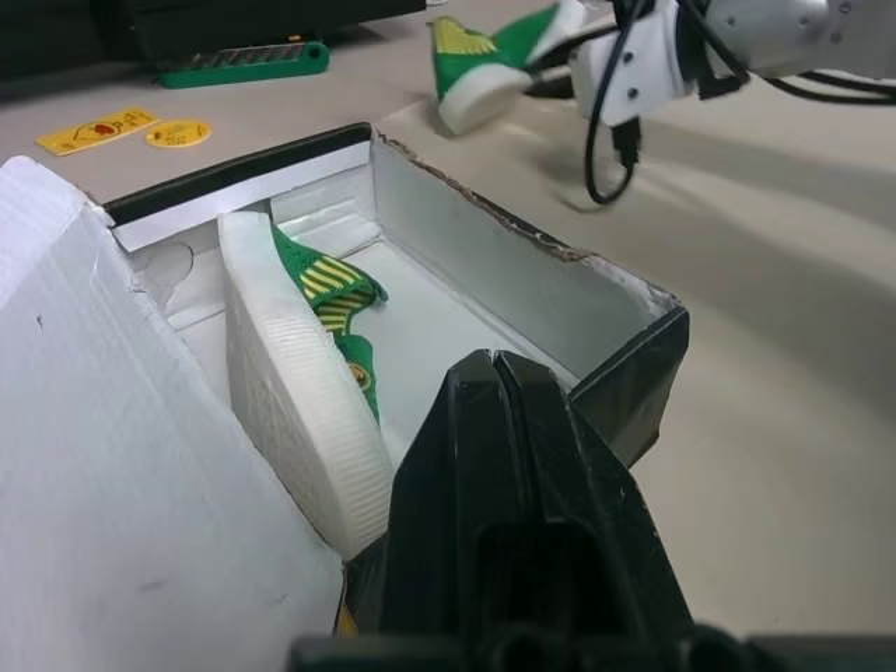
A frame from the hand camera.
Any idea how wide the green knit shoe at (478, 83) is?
Something like 6.3 cm.
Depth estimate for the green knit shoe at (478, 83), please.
I'd estimate 36.3 cm.
